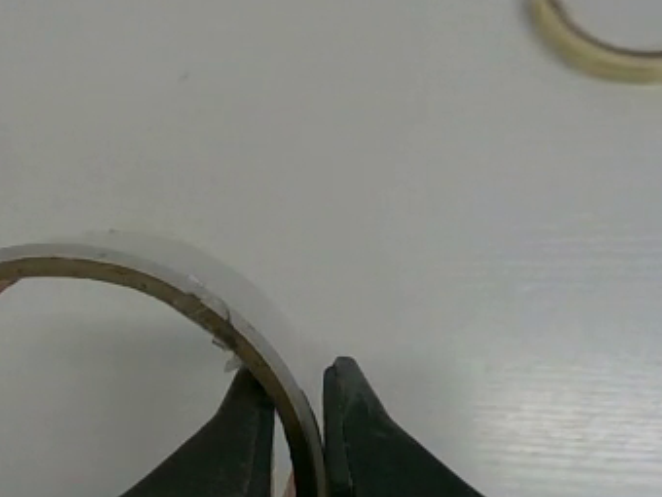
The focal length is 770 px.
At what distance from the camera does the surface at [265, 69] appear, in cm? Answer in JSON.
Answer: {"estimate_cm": 34.8}
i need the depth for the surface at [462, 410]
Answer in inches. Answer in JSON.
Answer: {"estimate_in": 12.0}
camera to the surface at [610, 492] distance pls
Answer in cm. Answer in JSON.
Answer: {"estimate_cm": 29.2}
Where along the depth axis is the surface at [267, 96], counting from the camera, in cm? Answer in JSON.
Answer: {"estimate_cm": 34.5}
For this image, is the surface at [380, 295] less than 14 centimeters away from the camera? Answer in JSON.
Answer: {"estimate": false}
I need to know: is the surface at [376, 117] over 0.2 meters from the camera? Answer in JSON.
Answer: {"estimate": true}
